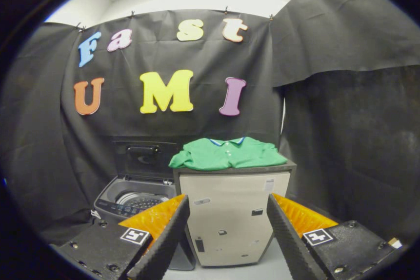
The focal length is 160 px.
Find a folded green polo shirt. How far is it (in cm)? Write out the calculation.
Location: (228, 155)
Edges: (173, 155), (278, 152)
Span in the image = √((278 - 173)² + (155 - 152)²) = 105 px
True span ≈ 35.9 cm
Distance = focal length · true span / span in the image = 160 · 35.9 / 105 = 54.7 cm
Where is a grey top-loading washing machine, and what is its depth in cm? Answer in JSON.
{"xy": [129, 201], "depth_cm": 67.3}
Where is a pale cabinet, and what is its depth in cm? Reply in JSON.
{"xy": [232, 216], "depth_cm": 49.6}
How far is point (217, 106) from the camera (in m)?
1.050
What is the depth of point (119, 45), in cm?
74.3
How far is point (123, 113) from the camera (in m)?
0.910
